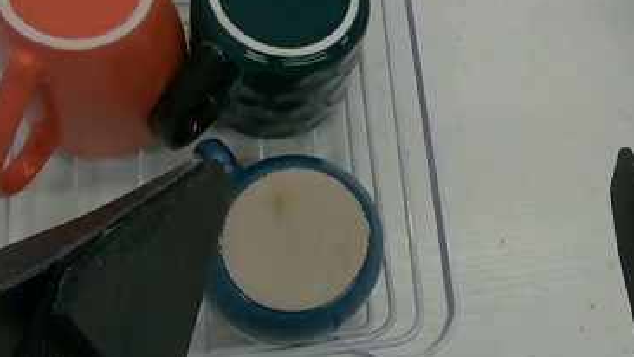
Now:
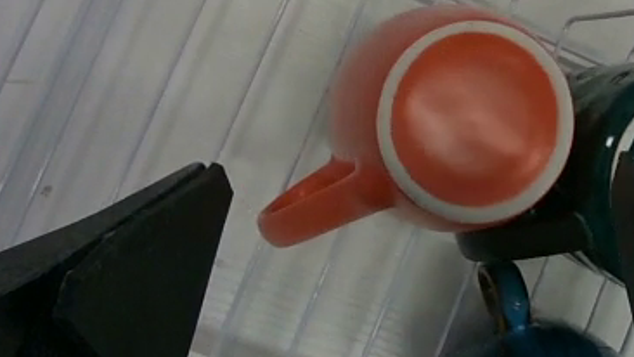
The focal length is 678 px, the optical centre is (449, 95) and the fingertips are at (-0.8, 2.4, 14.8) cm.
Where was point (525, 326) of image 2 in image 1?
[233, 166]
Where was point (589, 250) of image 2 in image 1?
[244, 79]
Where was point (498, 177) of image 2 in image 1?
[111, 15]
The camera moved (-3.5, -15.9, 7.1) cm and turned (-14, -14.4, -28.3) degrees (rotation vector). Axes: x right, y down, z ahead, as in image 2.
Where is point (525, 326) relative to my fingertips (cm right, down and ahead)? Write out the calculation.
Match in image 1: (233, 166)
Lens distortion: small
Corrected for the turn = (233, 166) rotated by (14, 14.4, 28.3) degrees = (435, -62)
Parallax in y = -62 - 326 = -388 px
Pixels from centre = -62 - 95 = -157 px
Depth = (focal length × move down - pixels from centre × move ahead) / parallax = (678 × (-15.9) - (-157) × 7.1) / (-388) = (-10780.2 - (-1114.7)) / (-388) = -9665.5 / (-388) = 24.9 cm
Right of the camera = (x - centre x) × depth / focal length = (525 - 449) × 24.9 / 678 = 2.8 cm
Down from the camera = (y - centre y) × depth / focal length = (326 - 95) × 24.9 / 678 = 8.5 cm
Offset = (right, down, depth) - fingertips = (2.8, 8.5, 24.9) - (-0.8, 2.4, 14.8) = (3.6, 6.1, 10.1) cm
Between the fingers? no
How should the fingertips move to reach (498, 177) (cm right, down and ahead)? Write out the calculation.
Match in image 1: (111, 15)
Lens distortion: small
Corrected for the turn = (111, 15) rotated by (14, 14.4, 28.3) degrees = (396, -257)
Parallax in y = -257 - 177 = -434 px
Pixels from centre = -257 - 95 = -352 px
Depth = (focal length × move down - pixels from centre × move ahead) / parallax = (678 × (-15.9) - (-352) × 7.1) / (-434) = (-10780.2 - (-2499.2)) / (-434) = -8281 / (-434) = 19.1 cm
Right of the camera = (x - centre x) × depth / focal length = (498 - 449) × 19.1 / 678 = 1.4 cm
Down from the camera = (y - centre y) × depth / focal length = (177 - 95) × 19.1 / 678 = 2.3 cm
Offset = (right, down, depth) - fingertips = (1.4, 2.3, 19.1) - (-0.8, 2.4, 14.8) = (2.2, -0.1, 4.3) cm
Between the fingers? no
